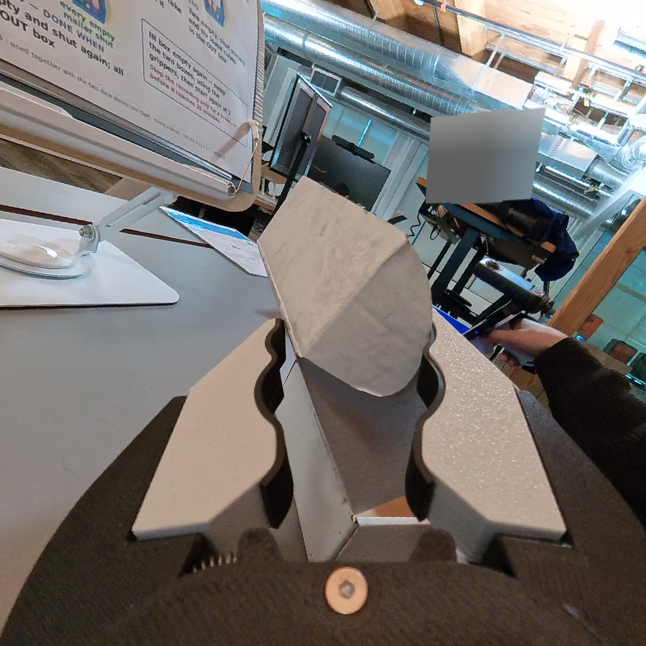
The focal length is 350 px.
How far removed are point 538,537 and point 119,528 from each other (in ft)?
0.24

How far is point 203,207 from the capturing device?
9.984 feet

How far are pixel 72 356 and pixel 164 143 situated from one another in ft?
0.60

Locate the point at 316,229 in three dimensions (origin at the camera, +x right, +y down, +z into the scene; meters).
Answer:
(-0.001, -0.035, 0.140)

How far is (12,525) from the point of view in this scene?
0.15 metres

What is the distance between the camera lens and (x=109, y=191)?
2528 mm

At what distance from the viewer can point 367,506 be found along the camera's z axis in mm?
178

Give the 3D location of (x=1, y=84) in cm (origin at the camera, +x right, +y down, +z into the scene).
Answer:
(-16.6, -12.3, 21.3)

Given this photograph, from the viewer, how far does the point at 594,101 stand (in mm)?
3458

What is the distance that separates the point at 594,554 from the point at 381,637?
39mm

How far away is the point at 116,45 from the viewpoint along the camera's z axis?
0.27 m

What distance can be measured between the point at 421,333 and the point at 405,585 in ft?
0.26

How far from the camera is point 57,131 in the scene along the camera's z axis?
23.6cm

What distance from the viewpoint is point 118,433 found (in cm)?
22.0

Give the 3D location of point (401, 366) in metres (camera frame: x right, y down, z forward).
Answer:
(0.028, 0.016, 0.118)

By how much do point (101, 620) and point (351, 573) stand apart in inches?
1.44

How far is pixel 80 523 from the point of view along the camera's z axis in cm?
6.3

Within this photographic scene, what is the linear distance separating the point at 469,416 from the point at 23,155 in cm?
429.7
